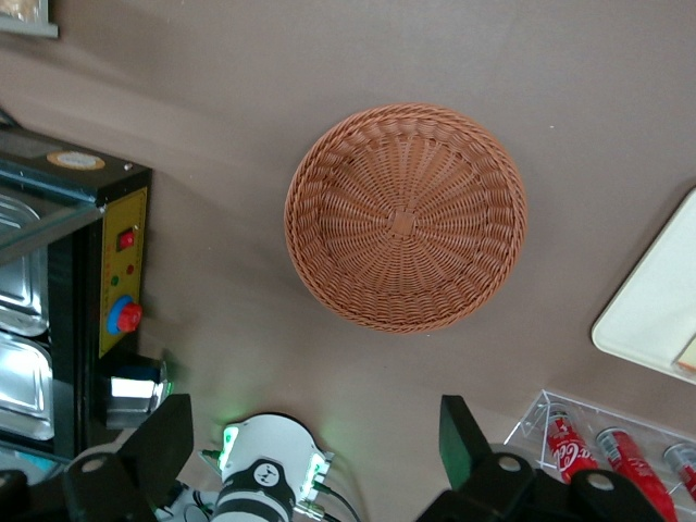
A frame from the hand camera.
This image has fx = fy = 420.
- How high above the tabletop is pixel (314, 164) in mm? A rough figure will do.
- About 55 mm
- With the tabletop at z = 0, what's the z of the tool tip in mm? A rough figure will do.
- About 421 mm
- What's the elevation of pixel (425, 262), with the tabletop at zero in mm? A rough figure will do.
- About 16 mm
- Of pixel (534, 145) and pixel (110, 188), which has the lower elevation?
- Pixel (534, 145)
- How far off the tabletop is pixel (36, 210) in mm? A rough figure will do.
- About 133 mm
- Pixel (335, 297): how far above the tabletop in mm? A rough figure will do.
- About 52 mm
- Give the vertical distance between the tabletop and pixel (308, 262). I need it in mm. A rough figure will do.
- About 49 mm
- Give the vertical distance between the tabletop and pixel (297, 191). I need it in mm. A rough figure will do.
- About 58 mm
